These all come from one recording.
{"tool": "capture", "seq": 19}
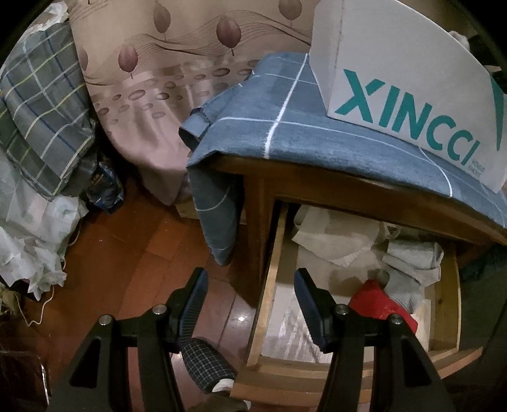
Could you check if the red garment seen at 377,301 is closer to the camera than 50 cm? Yep.
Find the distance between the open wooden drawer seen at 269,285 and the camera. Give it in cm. Roughly 21.3 cm.
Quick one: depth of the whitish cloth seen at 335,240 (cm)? Roughly 26.5 cm.
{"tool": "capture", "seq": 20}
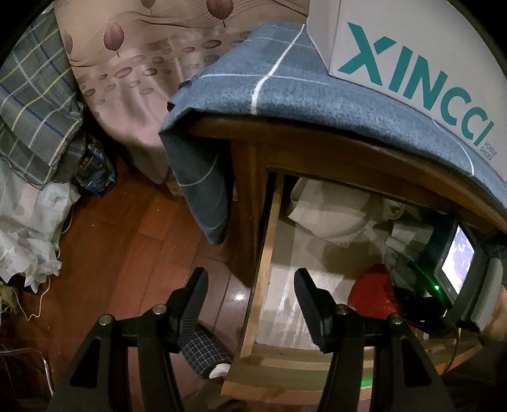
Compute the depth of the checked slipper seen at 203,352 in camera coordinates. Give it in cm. Roughly 35.5 cm.
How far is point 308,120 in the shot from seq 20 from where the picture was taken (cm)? Roughly 7.0 cm.
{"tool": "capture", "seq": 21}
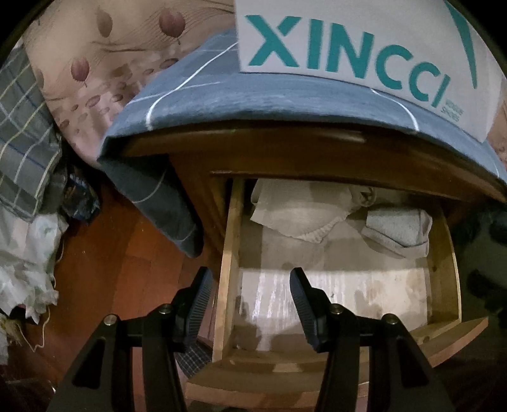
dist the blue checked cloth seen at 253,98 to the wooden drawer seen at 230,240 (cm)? Roughly 16.4 cm.
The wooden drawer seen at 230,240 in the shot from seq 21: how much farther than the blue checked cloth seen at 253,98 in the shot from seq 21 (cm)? Roughly 14.5 cm.
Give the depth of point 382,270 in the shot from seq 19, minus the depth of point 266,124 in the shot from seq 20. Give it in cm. 18.8 cm.
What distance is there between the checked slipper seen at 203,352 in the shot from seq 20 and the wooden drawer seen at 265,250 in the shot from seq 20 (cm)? Roughly 33.0 cm.
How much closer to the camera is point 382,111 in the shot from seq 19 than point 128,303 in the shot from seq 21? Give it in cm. 37.2 cm.
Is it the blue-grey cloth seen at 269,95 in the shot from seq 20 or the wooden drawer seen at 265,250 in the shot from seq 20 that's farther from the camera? The wooden drawer.
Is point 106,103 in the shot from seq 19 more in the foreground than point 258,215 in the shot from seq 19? Nope.
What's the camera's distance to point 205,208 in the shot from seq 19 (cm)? Roughly 18.3 cm.
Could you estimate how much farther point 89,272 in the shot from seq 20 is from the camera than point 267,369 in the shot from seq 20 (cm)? Roughly 36.0 cm.
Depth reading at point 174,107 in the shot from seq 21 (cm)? Roughly 7.2 cm.
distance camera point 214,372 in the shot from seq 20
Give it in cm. Roughly 32.3 cm.
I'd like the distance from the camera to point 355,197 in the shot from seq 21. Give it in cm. Roughly 27.7 cm.
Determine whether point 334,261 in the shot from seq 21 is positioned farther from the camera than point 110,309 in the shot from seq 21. Nope.
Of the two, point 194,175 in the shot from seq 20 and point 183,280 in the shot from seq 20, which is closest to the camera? Point 194,175 in the shot from seq 20.
